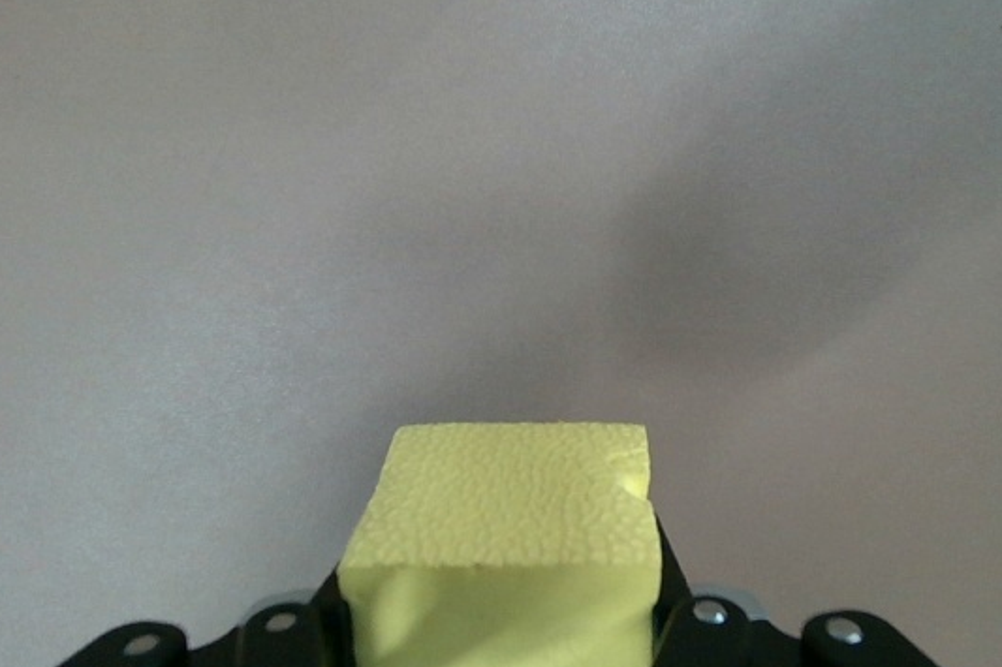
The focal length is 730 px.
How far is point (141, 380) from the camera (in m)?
0.29
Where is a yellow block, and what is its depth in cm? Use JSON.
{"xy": [502, 570], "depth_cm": 11.7}
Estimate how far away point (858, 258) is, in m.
0.27
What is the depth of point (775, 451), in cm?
28.5
